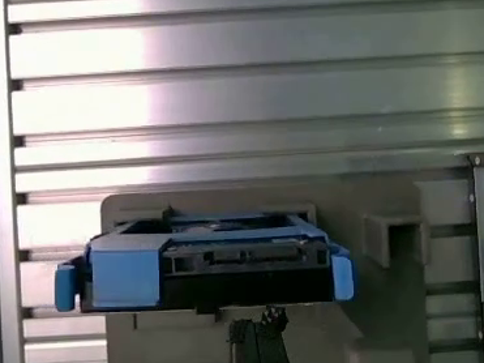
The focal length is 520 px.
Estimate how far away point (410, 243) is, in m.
0.324
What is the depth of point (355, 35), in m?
0.359
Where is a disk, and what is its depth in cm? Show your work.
Location: (198, 267)
Edges: (56, 268), (351, 259)
Apparent span = sqrt((351 - 56)^2 + (268 - 259)^2) = 295 px
Physical span ≈ 11.1 cm
Distance from the camera = focal length * physical span / apparent span = 520 * 11.1 / 295 = 19.6 cm
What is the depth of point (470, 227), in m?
0.357
